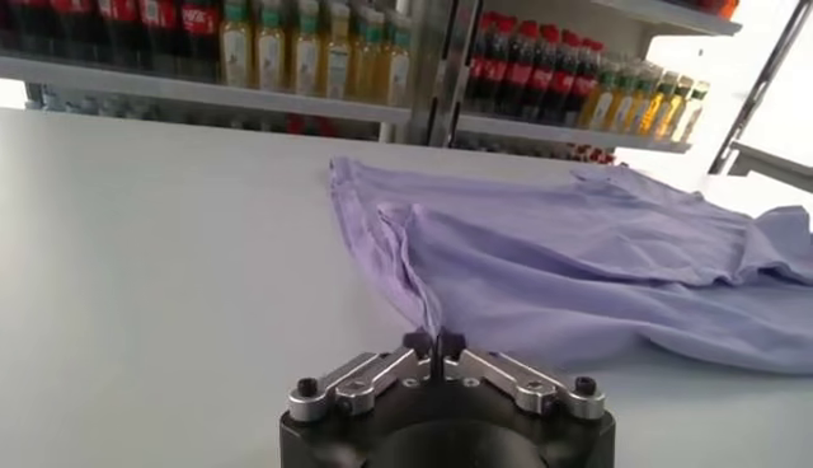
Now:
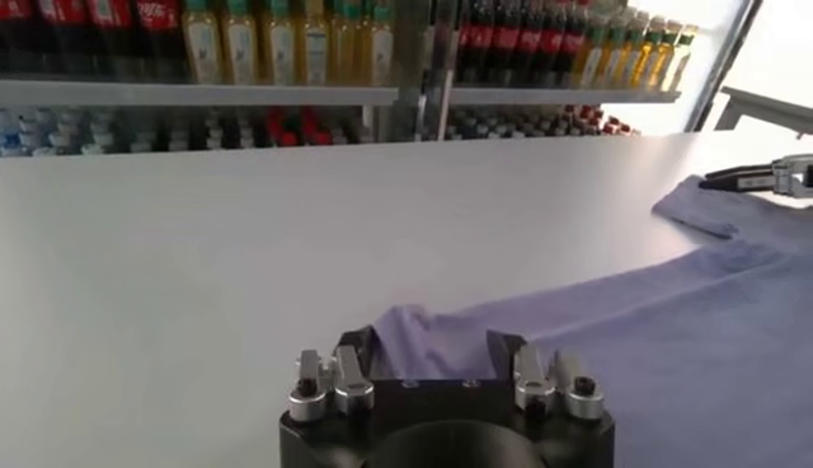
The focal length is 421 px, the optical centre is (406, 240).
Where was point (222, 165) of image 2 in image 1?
[221, 140]
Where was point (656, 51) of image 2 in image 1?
[667, 102]
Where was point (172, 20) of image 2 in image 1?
[210, 27]
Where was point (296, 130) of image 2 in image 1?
hidden
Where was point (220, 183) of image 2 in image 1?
[214, 152]
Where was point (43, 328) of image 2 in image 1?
[36, 228]
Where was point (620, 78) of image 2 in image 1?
[630, 124]
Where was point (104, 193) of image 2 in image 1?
[114, 146]
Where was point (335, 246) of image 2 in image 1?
[299, 208]
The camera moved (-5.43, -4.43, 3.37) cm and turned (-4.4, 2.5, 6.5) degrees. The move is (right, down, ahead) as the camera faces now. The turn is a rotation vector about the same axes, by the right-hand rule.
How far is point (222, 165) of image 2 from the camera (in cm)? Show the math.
Match in image 1: (221, 140)
Lens distortion: small
With the camera's turn undone = (221, 140) rotated by (4.4, -2.5, -6.5) degrees = (182, 126)
Disparity in x = 182 − 222 = -40 px
Pixels from centre = 182 − 406 = -224 px
Depth = (focal length × move right − pixels from centre × move ahead) ÷ disparity = (421 × (-5.43) − (-224) × 3.37) ÷ (-40) = (-2286.03 − (-754.88)) ÷ (-40) = -1531.15 ÷ (-40) = 38.3 cm
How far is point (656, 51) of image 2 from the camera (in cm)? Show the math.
Match in image 1: (667, 102)
Lens distortion: small
With the camera's turn undone = (667, 102) rotated by (4.4, -2.5, -6.5) degrees = (631, 41)
Disparity in x = 631 − 656 = -25 px
Pixels from centre = 631 − 406 = 225 px
Depth = (focal length × move right − pixels from centre × move ahead) ÷ disparity = (421 × (-5.43) − 225 × 3.37) ÷ (-25) = (-2286.03 − 758.25) ÷ (-25) = -3044.28 ÷ (-25) = 121.8 cm
